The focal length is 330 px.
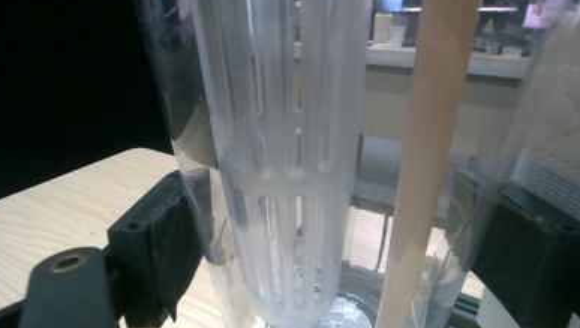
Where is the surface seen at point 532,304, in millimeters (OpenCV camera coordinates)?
(51, 29, 66)

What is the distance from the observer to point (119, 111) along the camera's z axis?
1.201 meters

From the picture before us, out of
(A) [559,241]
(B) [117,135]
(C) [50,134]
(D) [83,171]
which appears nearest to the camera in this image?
(A) [559,241]

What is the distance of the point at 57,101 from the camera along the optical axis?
1045 millimetres

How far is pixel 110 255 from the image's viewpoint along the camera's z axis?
0.221 ft

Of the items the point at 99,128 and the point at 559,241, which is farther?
the point at 99,128

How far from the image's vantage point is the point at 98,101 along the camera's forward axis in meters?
1.136

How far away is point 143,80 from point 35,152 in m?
0.425

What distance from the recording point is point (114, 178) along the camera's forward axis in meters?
0.506

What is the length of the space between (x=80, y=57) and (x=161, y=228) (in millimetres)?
1243

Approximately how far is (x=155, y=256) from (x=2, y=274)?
37.9 centimetres

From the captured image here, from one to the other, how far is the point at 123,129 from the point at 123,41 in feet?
1.038

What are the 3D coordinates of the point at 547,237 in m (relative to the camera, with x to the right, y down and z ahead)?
(0.051, 0.015, 0.063)

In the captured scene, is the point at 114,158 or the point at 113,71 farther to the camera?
the point at 113,71

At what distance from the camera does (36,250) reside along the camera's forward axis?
360 millimetres

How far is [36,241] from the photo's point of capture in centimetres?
37.4

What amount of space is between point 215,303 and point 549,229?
28.0cm

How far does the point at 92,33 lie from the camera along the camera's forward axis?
107.1cm

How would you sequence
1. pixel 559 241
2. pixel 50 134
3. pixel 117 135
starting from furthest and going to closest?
pixel 117 135 → pixel 50 134 → pixel 559 241

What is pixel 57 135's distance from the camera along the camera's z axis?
3.494 ft

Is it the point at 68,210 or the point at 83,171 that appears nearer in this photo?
the point at 68,210

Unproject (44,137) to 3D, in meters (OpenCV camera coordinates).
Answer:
(-0.775, -0.085, 1.038)
